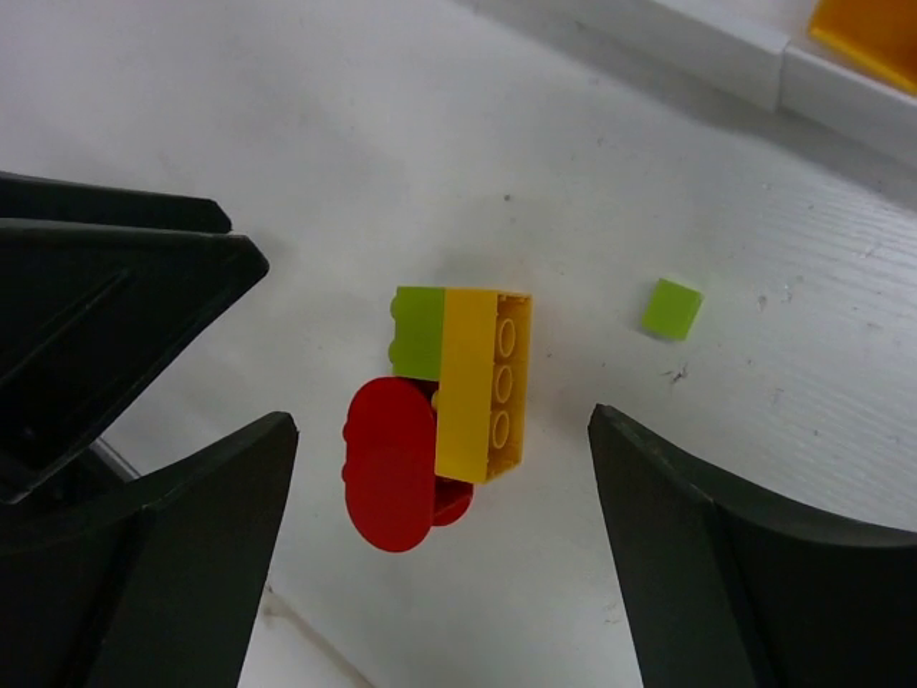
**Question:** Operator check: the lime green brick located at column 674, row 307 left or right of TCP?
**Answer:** Right

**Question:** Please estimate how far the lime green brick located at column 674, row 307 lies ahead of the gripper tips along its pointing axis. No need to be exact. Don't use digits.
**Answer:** Four centimetres

